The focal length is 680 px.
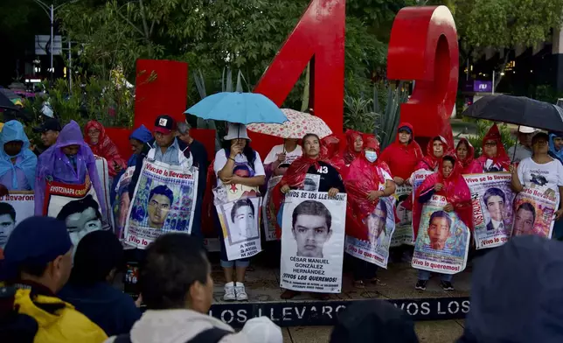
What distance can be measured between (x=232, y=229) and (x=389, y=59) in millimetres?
3927

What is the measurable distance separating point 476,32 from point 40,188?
99.6 feet

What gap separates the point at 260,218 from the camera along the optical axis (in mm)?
6961

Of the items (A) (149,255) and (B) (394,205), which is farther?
(B) (394,205)

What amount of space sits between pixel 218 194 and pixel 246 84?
4.71 m

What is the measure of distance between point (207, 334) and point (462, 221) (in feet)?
15.9

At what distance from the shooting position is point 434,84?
385 inches

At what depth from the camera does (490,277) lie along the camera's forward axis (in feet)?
6.72

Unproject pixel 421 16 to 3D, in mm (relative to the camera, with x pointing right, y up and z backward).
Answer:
(1901, 2102, -9195)

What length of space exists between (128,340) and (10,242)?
86 cm

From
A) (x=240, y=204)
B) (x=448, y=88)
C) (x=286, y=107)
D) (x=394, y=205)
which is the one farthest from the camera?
(x=286, y=107)

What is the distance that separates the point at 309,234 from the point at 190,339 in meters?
4.03

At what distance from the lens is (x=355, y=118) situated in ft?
33.0

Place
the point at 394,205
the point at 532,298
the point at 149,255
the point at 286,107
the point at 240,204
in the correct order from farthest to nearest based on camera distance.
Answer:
the point at 286,107 → the point at 394,205 → the point at 240,204 → the point at 149,255 → the point at 532,298

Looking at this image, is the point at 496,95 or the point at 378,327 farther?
the point at 496,95

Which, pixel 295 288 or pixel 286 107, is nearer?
pixel 295 288

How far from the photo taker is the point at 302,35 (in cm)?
821

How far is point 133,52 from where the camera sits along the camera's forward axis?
440 inches

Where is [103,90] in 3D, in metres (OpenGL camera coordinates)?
(-2.27, 1.03, -8.64)

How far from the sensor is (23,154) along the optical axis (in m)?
6.13

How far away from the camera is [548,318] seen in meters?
1.92

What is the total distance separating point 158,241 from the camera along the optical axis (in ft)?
8.02

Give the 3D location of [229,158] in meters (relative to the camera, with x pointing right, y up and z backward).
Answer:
(-0.46, 0.11, -6.02)
